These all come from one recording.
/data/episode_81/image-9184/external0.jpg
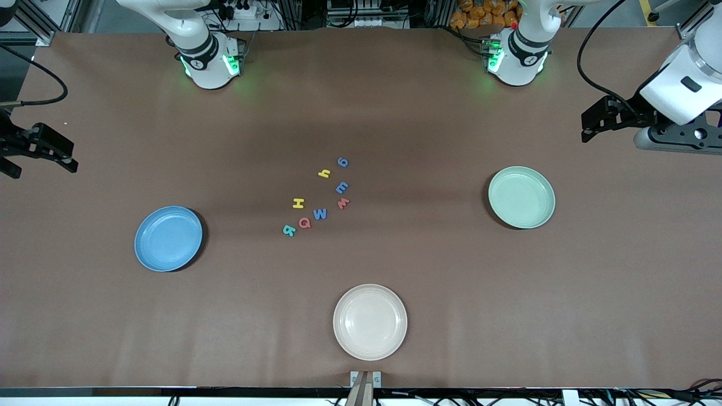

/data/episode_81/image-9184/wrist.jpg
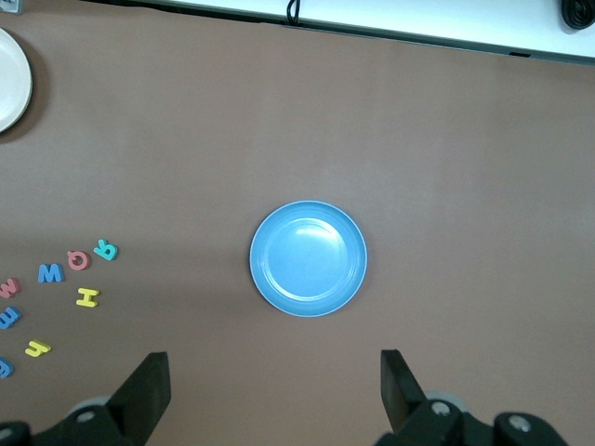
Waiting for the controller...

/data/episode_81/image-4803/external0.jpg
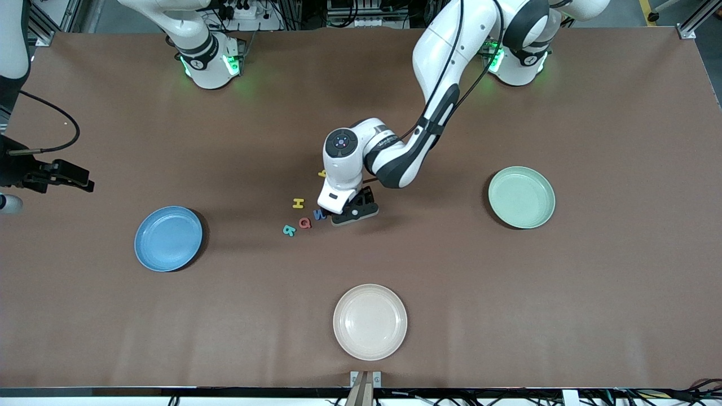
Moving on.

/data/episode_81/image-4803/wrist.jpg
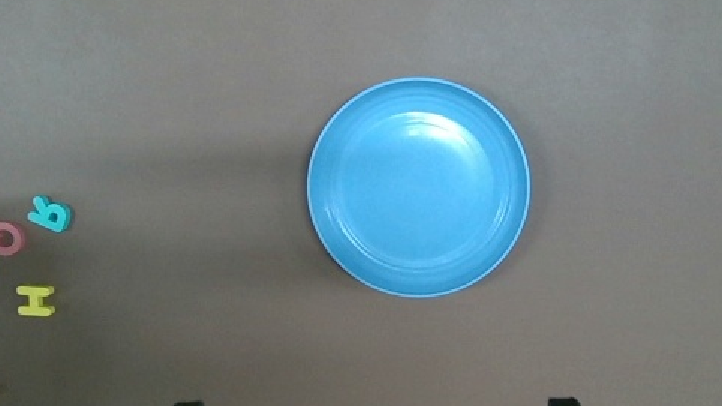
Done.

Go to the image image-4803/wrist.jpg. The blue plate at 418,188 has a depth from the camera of 53.1cm.
